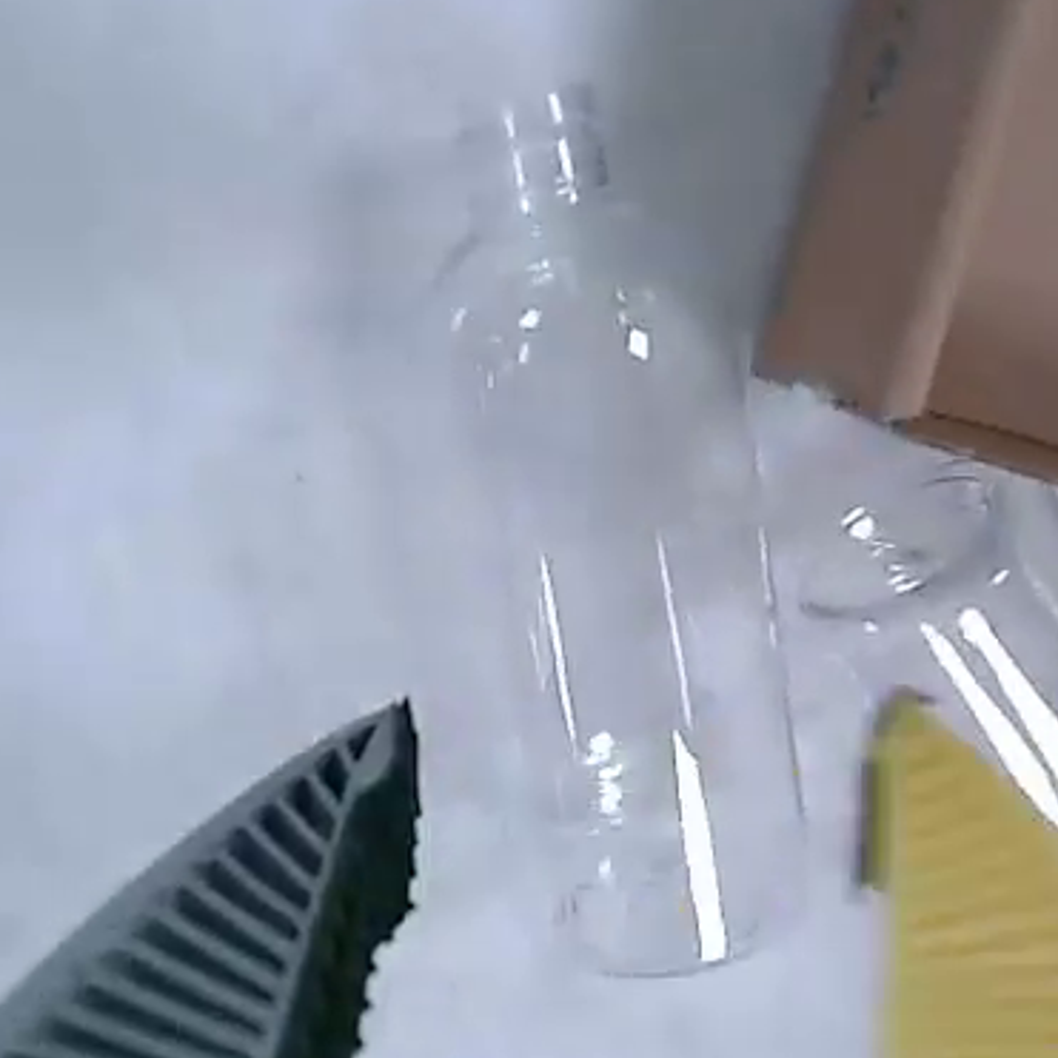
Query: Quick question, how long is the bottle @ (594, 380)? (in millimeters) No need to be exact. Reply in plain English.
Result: Measured along its longest side, the bottle @ (594, 380) is about 137 mm.
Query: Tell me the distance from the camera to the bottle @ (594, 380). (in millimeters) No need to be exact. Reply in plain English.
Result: Seen from the camera, the bottle @ (594, 380) lies at a depth of 189 mm.
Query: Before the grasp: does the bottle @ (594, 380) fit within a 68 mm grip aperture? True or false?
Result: true
